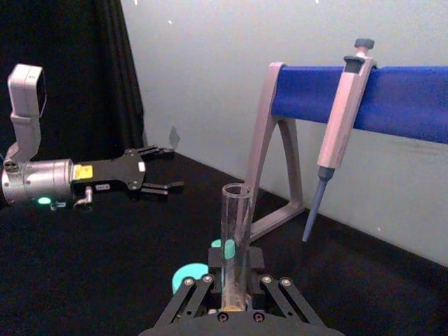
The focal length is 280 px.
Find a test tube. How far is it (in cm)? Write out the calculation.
Pixel: (236, 211)
Edges: (221, 246), (248, 246)
Size in pixels = 248 − 221 = 27 px
True size ≈ 1.3 cm
Depth = focal length × true size / size in pixels = 280 × 1.3 / 27 = 13.5 cm
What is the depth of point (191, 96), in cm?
75.0
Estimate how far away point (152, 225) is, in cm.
50.0
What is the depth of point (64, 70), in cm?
86.0
